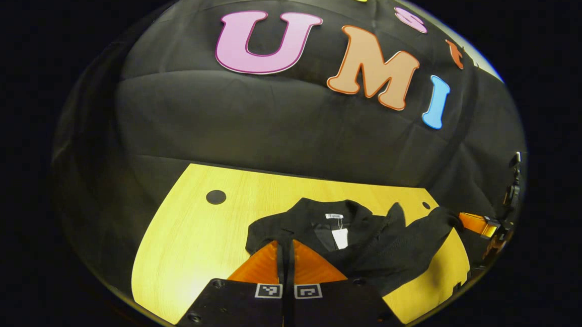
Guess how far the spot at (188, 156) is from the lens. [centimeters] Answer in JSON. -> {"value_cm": 46.7}
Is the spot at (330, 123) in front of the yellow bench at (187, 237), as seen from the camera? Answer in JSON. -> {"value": false}
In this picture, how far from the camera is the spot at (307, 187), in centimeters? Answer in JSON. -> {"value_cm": 49.5}
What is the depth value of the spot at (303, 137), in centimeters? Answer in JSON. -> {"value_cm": 50.2}
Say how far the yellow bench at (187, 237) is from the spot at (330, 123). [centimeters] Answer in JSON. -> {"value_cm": 52.6}
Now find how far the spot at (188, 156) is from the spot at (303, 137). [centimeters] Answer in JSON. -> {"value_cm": 39.7}
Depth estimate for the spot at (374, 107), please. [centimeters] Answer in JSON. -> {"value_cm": 45.7}
